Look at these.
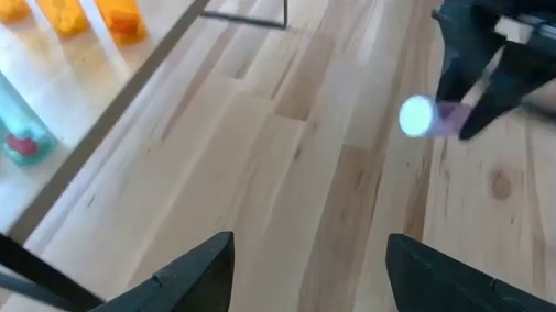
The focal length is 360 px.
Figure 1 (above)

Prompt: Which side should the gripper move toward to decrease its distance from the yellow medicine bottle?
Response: left

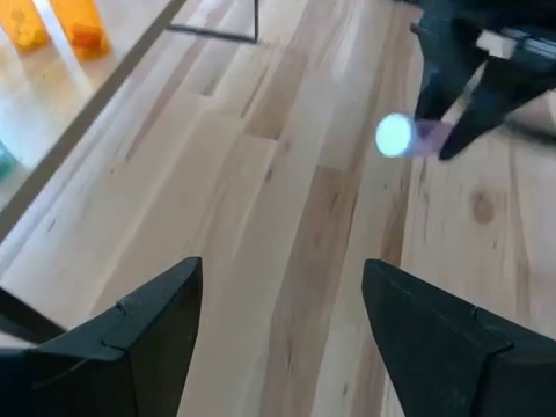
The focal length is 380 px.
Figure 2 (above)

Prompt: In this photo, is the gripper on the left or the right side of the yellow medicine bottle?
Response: right

